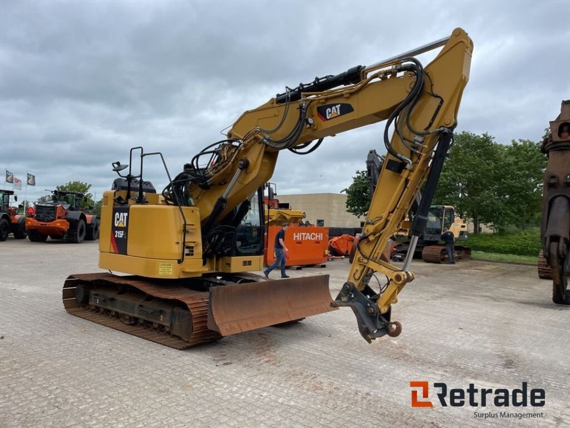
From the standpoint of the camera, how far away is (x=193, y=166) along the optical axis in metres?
7.15

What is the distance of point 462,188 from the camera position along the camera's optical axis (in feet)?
98.0

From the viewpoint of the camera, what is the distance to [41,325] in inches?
275

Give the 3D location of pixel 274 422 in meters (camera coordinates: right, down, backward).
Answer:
(-0.09, 1.80, -3.89)

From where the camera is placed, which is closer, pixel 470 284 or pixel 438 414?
pixel 438 414

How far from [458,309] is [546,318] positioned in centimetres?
163

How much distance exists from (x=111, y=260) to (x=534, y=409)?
20.8 feet

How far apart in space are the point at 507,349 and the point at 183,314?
465 cm

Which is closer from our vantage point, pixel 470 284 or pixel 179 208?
pixel 179 208

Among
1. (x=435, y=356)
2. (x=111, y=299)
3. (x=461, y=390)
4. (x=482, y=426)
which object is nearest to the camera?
(x=482, y=426)

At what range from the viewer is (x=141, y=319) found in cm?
685

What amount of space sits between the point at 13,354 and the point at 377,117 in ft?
17.5

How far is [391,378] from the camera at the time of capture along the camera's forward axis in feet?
16.6

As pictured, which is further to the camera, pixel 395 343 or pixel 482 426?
pixel 395 343

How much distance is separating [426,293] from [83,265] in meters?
11.1

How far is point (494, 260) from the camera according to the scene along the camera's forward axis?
22875mm

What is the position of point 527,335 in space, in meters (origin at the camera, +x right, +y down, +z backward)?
(4.00, 2.00, -7.41)

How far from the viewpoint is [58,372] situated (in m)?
4.93

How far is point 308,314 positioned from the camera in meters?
6.99

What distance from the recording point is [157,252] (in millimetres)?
6656

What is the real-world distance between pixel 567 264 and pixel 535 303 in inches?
67.9

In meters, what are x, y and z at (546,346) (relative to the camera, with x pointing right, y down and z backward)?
(3.90, 1.97, -6.68)

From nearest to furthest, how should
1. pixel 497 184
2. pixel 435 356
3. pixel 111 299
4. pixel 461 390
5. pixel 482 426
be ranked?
1. pixel 482 426
2. pixel 461 390
3. pixel 435 356
4. pixel 111 299
5. pixel 497 184
